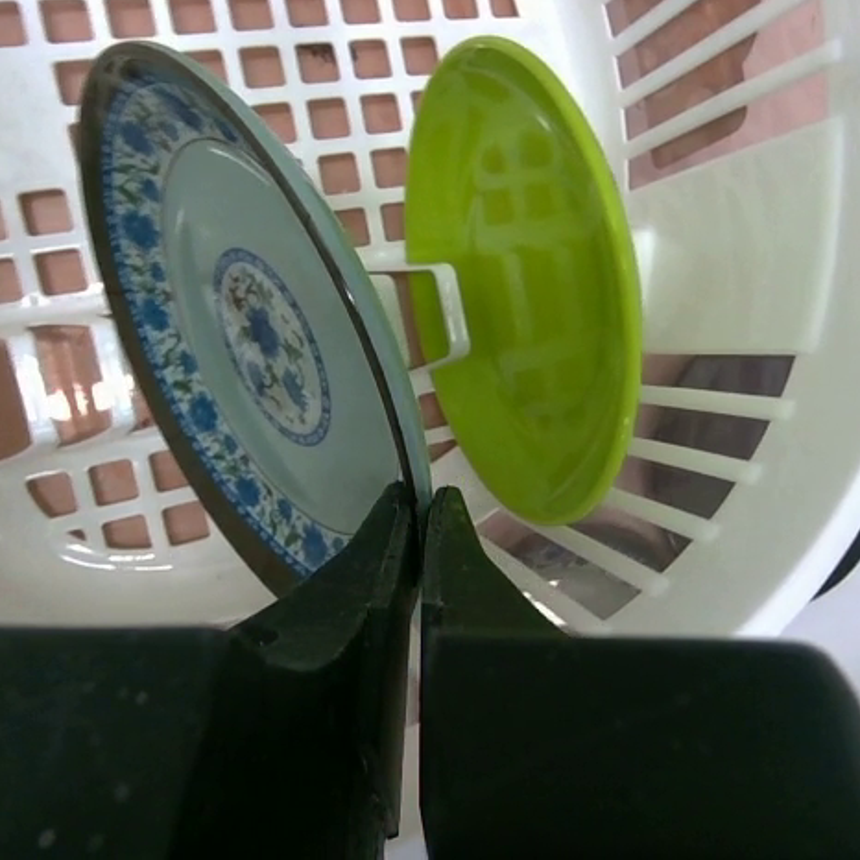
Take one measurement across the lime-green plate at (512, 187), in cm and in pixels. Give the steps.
Real size: about 13.8 cm
Opposite edges: (476, 40), (574, 519)
Size in the image = sqrt((574 - 476)^2 + (519 - 40)^2) = 489 px
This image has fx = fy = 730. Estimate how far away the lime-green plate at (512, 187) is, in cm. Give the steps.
Depth = focal length * real size / size in the image = 730 * 13.8 / 489 = 20.6 cm
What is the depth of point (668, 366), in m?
0.271
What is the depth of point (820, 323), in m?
0.214
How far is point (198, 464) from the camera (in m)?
0.229
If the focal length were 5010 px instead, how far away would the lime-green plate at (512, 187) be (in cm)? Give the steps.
Depth = focal length * real size / size in the image = 5010 * 13.8 / 489 = 141.4 cm
